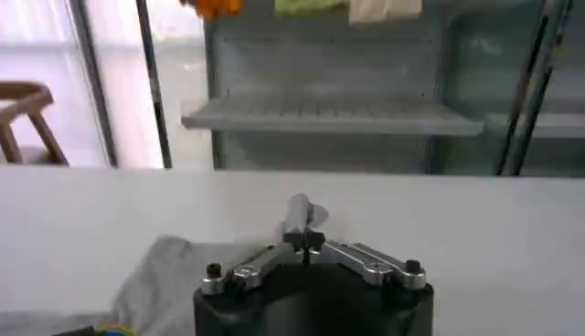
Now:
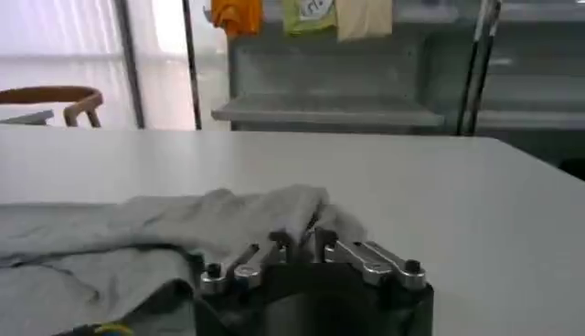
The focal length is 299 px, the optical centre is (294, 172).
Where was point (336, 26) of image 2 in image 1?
[348, 3]
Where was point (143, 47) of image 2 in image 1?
[103, 32]
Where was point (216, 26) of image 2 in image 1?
[183, 2]
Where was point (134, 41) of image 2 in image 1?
[92, 25]
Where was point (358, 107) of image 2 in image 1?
[371, 110]
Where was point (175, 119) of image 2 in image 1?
[147, 119]
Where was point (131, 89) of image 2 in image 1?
[91, 84]
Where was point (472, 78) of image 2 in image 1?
[531, 76]
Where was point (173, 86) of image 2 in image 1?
[142, 80]
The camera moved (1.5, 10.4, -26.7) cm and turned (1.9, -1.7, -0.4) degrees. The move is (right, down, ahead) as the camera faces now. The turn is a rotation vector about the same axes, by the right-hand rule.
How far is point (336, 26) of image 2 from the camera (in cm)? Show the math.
Same point in image 1: (348, 3)
Lens distortion: small
With the camera's turn undone = (348, 3) rotated by (-1.9, 1.7, 0.4) degrees = (357, 15)
Shift in x = 357 - 336 = 21 px
Pixels from centre = 357 - 294 = 63 px
Depth = (focal length * move right - pixels from centre * move ahead) / shift = (299 * 1.5 - 63 * (-26.7)) / 21 = (448.5 - (-1682.1)) / 21 = 2130.6 / 21 = 101.5 cm
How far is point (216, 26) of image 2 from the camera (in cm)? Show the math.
Same point in image 1: (183, 2)
Lens distortion: small
With the camera's turn undone = (183, 2) rotated by (-1.9, 1.7, 0.4) degrees = (196, 16)
Shift in x = 196 - 216 = -20 px
Pixels from centre = 196 - 294 = -98 px
Depth = (focal length * move right - pixels from centre * move ahead) / shift = (299 * 1.5 - (-98) * (-26.7)) / (-20) = (448.5 - 2616.6) / (-20) = -2168.1 / (-20) = 108.4 cm
